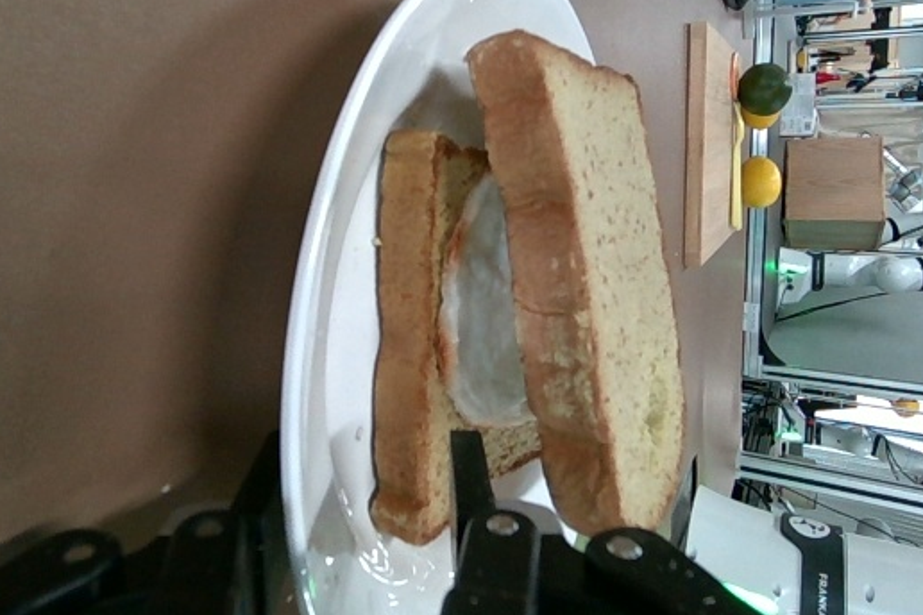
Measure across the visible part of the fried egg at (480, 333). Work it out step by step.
Actual span: about 6.3 cm
Edge pixels: (464, 209), (493, 427)
Span in pixels = sqrt((493 - 464)^2 + (427 - 209)^2) = 220 px
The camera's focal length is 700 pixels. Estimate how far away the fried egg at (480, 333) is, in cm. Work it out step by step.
Distance from the camera = focal length * actual span / span in pixels = 700 * 6.3 / 220 = 20.0 cm
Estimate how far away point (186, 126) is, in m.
0.139
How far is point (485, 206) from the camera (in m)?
0.191
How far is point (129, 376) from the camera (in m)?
0.129
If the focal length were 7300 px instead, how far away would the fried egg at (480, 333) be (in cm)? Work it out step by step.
Distance from the camera = focal length * actual span / span in pixels = 7300 * 6.3 / 220 = 209.0 cm
